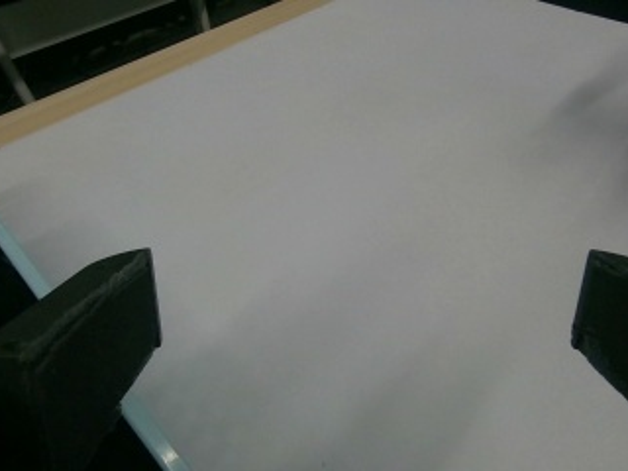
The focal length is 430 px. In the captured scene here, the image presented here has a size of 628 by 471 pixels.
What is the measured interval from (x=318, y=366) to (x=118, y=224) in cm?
18.3

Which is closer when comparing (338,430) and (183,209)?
(338,430)

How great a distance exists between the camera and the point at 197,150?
0.366 m

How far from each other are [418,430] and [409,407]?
0.012 m

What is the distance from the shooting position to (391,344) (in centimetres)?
24.1

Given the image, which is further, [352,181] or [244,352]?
[352,181]

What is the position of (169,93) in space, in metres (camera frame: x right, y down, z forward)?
(-0.143, -0.142, 0.425)

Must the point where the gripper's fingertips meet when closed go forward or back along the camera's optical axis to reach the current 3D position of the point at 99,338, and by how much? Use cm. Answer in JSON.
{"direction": "back", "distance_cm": 4.5}

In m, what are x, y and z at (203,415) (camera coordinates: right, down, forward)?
(-0.057, 0.093, 0.221)

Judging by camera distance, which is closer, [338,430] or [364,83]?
[338,430]

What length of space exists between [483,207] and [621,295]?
24.4 centimetres

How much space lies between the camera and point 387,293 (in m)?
0.264

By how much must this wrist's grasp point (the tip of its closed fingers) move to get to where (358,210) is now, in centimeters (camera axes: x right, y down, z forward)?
(1.9, -2.4, 19.9)

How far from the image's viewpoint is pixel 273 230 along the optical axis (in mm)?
302

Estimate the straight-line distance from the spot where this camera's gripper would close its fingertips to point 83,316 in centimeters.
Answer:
6.8

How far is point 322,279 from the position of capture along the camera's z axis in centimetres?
27.4

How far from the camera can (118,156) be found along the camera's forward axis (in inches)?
14.34

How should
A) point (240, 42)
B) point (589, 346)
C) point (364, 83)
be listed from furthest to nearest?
point (240, 42) → point (364, 83) → point (589, 346)

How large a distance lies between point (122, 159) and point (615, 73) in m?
0.478

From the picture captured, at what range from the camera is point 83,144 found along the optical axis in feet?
1.234

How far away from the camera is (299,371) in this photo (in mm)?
234

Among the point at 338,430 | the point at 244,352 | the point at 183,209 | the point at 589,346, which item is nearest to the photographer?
the point at 589,346

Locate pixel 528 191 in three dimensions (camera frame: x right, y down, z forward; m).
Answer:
(0.163, -0.033, 0.316)

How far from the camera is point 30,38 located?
1415 millimetres

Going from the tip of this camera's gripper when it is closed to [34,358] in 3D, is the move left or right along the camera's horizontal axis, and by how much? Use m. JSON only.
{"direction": "left", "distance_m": 0.049}

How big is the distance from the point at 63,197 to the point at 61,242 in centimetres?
4.9

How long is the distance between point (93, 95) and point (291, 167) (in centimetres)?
27.1
